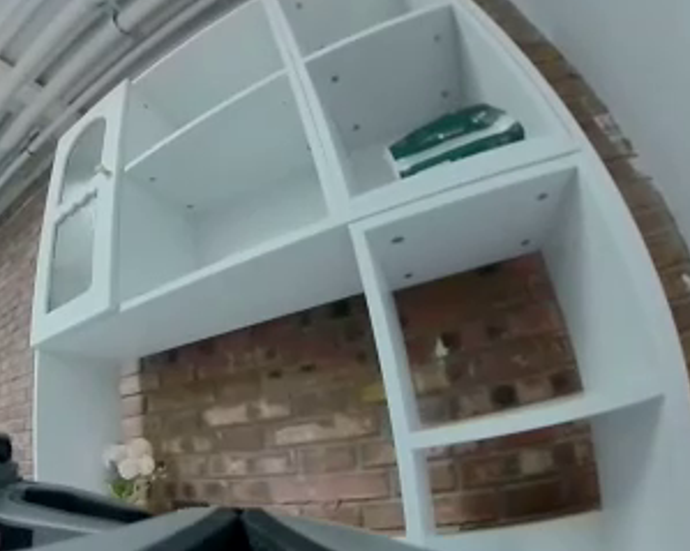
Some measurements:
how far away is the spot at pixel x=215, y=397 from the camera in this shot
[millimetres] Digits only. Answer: 761
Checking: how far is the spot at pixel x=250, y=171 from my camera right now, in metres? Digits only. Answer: 0.777
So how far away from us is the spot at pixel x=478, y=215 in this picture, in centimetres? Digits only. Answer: 45.9
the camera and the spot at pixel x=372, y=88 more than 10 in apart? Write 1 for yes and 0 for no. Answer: 1
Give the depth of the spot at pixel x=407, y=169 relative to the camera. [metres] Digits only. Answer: 0.463
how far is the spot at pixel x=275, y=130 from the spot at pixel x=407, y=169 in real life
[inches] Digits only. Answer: 13.8
